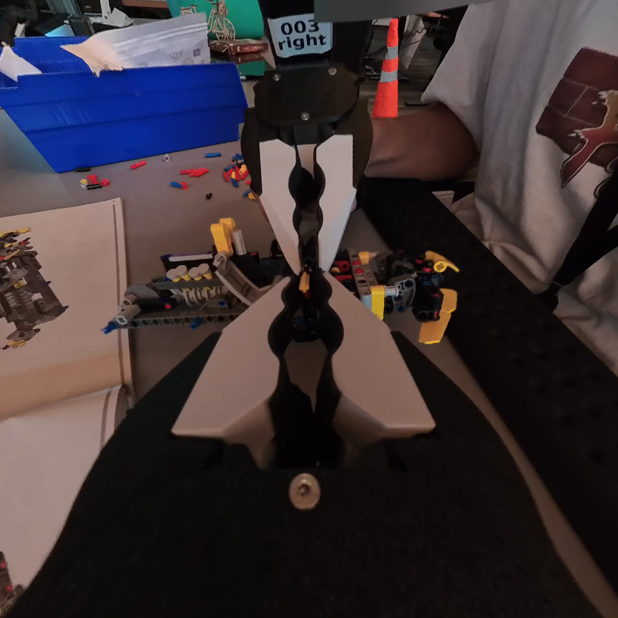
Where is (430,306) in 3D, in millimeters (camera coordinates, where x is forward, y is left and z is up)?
(153, -71, 2)

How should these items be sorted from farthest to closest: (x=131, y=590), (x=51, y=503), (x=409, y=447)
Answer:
(x=51, y=503) → (x=409, y=447) → (x=131, y=590)

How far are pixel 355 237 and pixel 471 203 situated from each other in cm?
20.6

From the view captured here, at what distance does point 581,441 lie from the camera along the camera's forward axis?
0.16 m

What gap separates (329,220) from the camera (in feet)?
0.55

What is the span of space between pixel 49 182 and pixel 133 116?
0.14 meters

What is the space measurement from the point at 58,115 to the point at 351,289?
0.42 metres

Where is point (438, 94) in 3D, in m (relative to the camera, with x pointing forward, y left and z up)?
(0.328, -0.164, 0.270)

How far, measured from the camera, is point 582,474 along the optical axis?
0.15m

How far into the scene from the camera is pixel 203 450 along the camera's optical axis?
6.0 cm

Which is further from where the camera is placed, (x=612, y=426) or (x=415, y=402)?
(x=612, y=426)

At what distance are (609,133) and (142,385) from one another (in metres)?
0.40

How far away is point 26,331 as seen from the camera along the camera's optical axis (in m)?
0.21

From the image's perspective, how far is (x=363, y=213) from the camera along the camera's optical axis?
34.0 centimetres

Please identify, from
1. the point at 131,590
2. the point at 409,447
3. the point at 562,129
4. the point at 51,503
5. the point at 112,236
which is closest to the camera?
the point at 131,590

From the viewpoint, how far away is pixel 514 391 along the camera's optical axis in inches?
7.27

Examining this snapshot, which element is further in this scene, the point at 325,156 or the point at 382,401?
the point at 325,156

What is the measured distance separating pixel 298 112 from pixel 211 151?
1.011ft

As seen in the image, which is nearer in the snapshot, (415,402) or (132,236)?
(415,402)

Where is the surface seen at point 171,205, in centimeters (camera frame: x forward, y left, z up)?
(32.5, 17.0, 12.9)

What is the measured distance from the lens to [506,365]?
0.20 metres

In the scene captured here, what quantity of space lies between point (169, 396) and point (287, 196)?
142 mm

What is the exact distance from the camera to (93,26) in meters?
0.73
